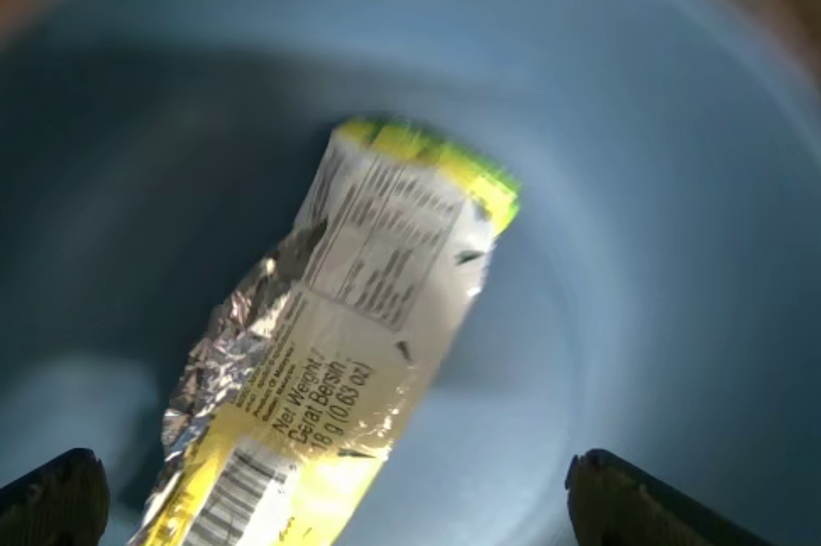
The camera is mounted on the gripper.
Query: Which way is the light-blue bowl at <664, 343> from the gripper, left or right?
Result: right
Query: how much further does the gripper need to advance to be level with the light-blue bowl at <664, 343>
Result: about 1.8 inches
Query: how far left right up down to get on the wrapper at <319, 352>
Result: left 0.1 inches and up 0.3 inches
Query: How far does the arm still need to advance before the fingertips are even with the wrapper at <319, 352>?
Result: about 1.1 inches
